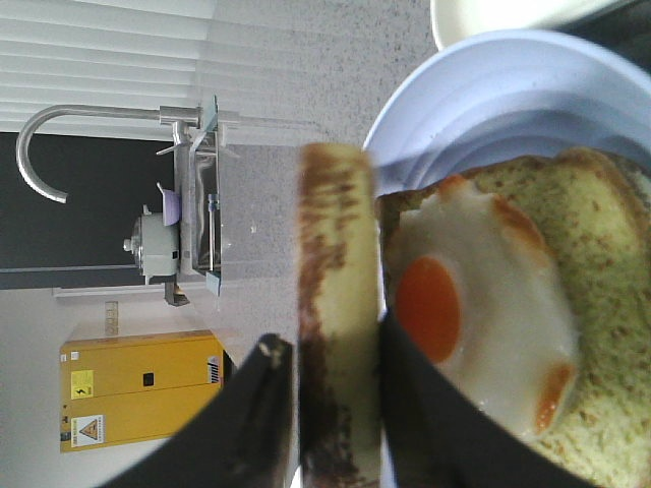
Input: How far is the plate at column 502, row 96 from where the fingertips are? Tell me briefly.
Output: 120 mm.
